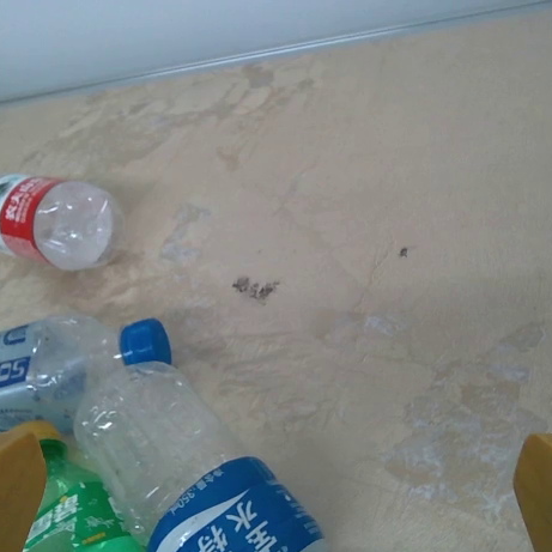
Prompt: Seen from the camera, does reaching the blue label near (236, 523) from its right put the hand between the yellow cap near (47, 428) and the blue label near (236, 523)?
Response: no

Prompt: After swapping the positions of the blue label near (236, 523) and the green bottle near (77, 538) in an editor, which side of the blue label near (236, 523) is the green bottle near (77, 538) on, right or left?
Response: right

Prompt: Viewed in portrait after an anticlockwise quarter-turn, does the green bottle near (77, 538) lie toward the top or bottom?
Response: bottom

